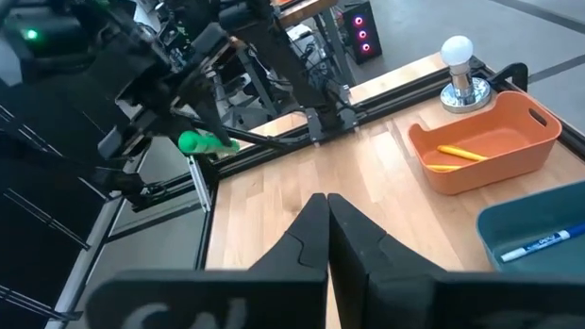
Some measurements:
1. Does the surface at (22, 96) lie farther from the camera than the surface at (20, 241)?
Yes
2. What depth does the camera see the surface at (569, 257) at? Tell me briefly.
The camera is 15.6in from the surface at (569, 257).
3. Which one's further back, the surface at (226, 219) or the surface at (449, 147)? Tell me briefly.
That would be the surface at (226, 219).
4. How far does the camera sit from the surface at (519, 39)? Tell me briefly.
It's about 85.8in away.
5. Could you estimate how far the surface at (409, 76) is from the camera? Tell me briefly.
Around 32.9in.
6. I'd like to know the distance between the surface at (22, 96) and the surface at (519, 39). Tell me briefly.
Around 148.7in.
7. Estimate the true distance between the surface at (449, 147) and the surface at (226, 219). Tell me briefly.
That's roughly 20.3in.
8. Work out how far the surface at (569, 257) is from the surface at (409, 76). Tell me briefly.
It's about 22.5in.
